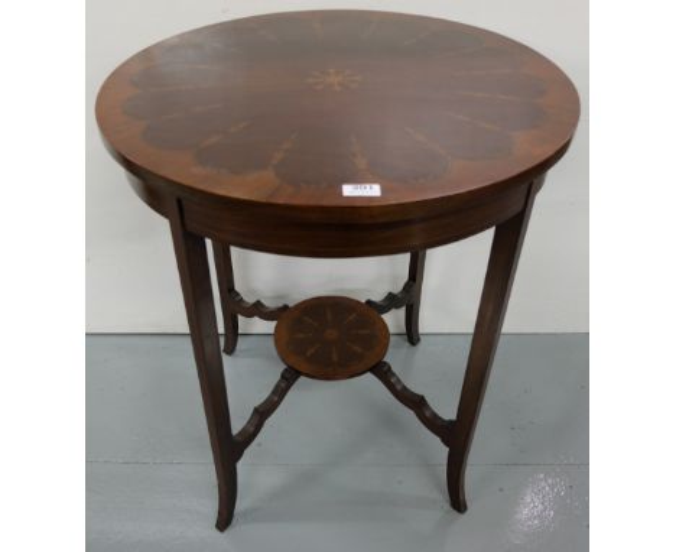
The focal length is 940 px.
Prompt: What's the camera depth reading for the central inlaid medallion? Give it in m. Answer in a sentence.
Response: The central inlaid medallion sits 1.42 metres from the camera.

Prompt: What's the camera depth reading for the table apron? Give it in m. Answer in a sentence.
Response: The table apron sits 1.19 metres from the camera.

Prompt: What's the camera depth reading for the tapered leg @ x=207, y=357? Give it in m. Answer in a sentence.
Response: The tapered leg @ x=207, y=357 sits 1.42 metres from the camera.

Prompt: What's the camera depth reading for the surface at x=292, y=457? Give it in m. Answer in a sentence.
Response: The surface at x=292, y=457 sits 1.79 metres from the camera.

